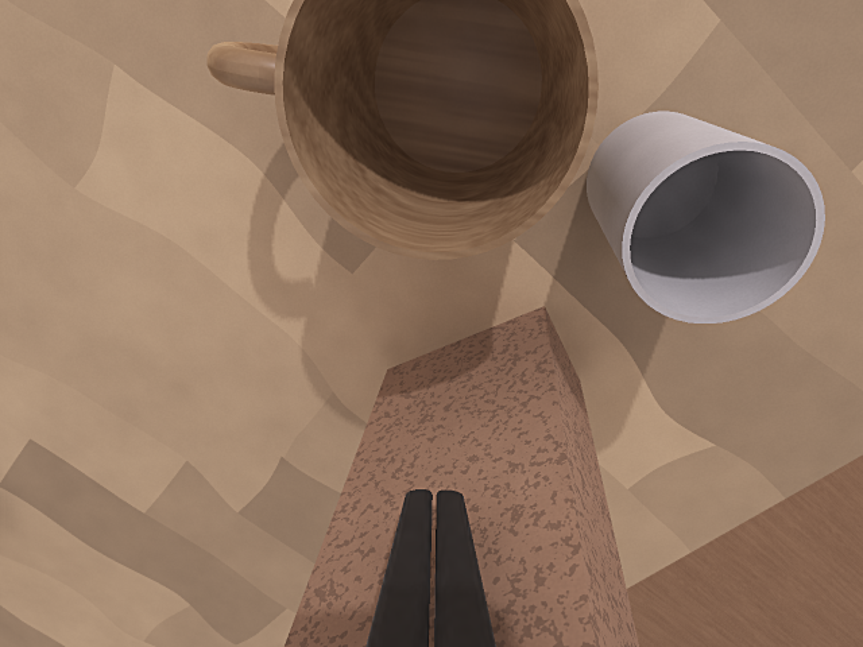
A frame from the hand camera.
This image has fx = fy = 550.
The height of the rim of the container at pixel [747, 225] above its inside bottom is 6.9 cm.
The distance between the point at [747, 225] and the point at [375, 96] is 13.0 cm.
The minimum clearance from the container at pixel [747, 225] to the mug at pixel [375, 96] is 1.8 cm.
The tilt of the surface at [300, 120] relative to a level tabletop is 89°.
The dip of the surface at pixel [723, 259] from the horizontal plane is 90°.
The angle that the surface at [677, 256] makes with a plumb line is 0°.
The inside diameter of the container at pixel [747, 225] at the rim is 4.3 cm.
